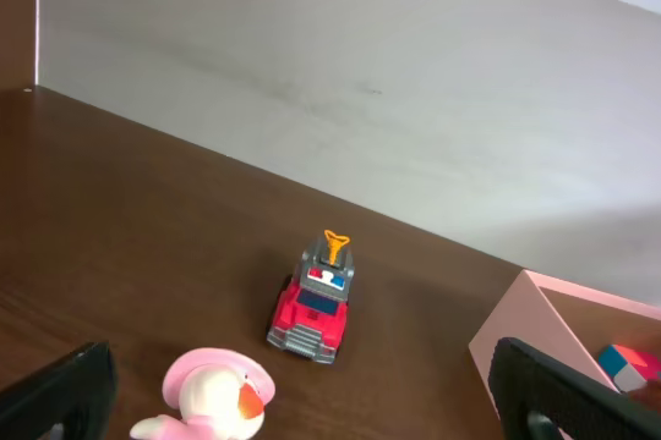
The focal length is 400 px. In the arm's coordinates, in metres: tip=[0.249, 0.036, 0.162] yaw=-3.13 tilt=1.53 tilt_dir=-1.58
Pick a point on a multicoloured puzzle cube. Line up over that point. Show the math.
Multicoloured puzzle cube: at (632, 367)
Where the gripper would land: below the picture
Offset right in the picture ≈ 0.355 m
Offset up in the picture ≈ 0.186 m
Picture right, in the arm's axes = (cos(yaw), sin(yaw)) = (cos(-3.13), sin(-3.13)) = (-1.000, -0.012)
Picture up, in the arm's axes = (-sin(yaw), cos(yaw)) = (0.012, -1.000)
Move = offset right × picture right + offset up × picture up = 0.355 × (-1.000, -0.012) + 0.186 × (0.012, -1.000) = (-0.353, -0.190) m
Goal = tip + move = (0.249, 0.036) + (-0.353, -0.190) = (-0.104, -0.154) m
Distance to move = √((-0.353)² + (-0.190)²) = 0.401 m
Lined up to begin with (within 0.02 m)? 0.401 ≥ 0.02, so no
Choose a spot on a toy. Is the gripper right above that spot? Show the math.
Toy: at (306, 330)
Where the gripper would land: below the picture
Offset right in the picture ≈ 0.047 m
Offset up in the picture ≈ 0.161 m
Picture right, in the arm's axes = (cos(yaw), sin(yaw)) = (cos(-3.13), sin(-3.13)) = (-1.000, -0.012)
Picture up, in the arm's axes = (-sin(yaw), cos(yaw)) = (0.012, -1.000)
Move = offset right × picture right + offset up × picture up = 0.047 × (-1.000, -0.012) + 0.161 × (0.012, -1.000) = (-0.045, -0.162) m
Goal = tip + move = (0.249, 0.036) + (-0.045, -0.162) = (0.204, -0.126) m
Distance to move = √((-0.045)² + (-0.162)²) = 0.168 m
Lined up (within 0.02 m)? 0.168 ≥ 0.02, so no
